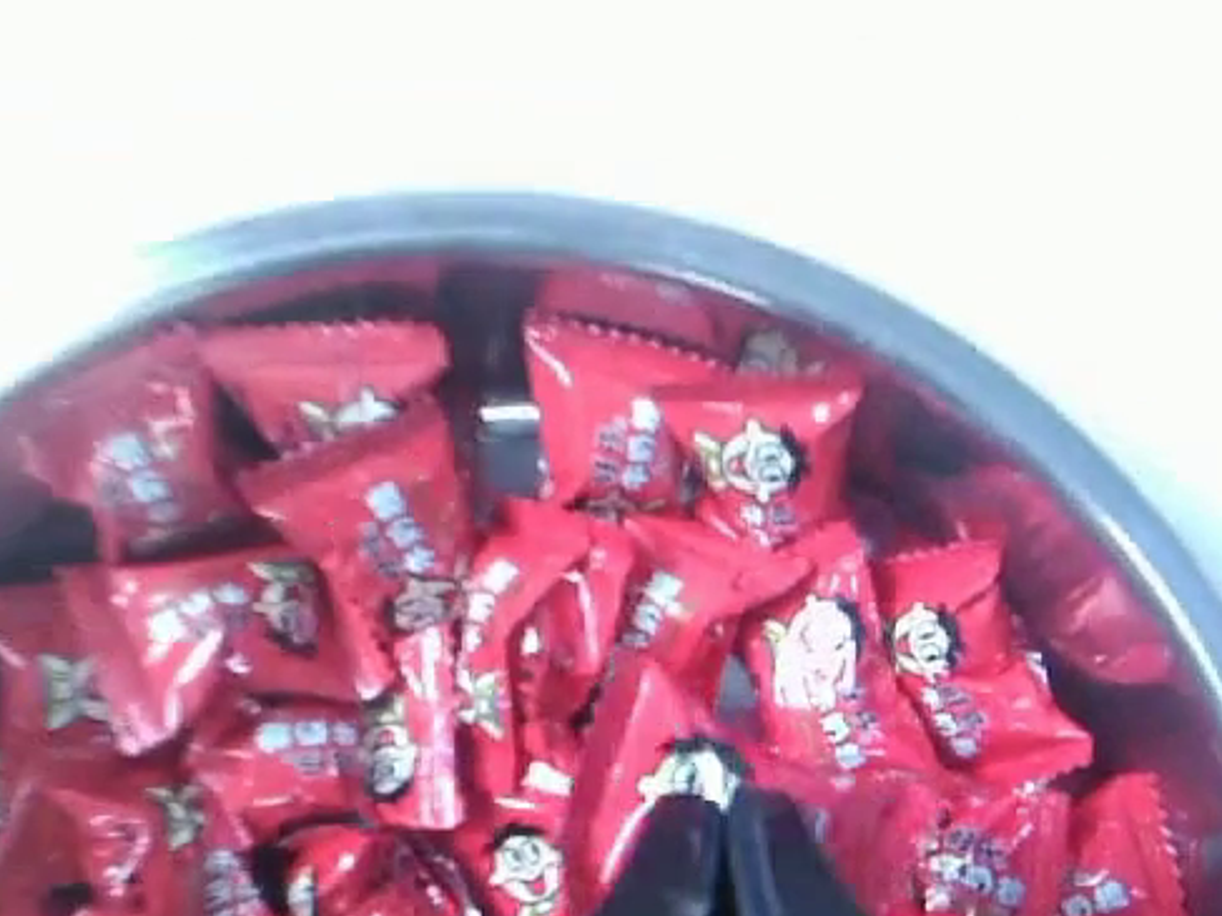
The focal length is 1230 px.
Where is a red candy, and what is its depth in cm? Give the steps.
Position in the image: (314, 382)
Opposite edges: (228, 390), (434, 382)
Size in pixels = √((434 − 228)² + (390 − 382)²) = 206 px
True size ≈ 2.6 cm
Distance = focal length × true size / size in pixels = 1230 × 2.6 / 206 = 15.5 cm
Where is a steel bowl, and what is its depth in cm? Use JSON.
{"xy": [347, 252], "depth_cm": 15.7}
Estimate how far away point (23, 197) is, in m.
0.188
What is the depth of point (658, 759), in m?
0.169
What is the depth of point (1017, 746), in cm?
18.2
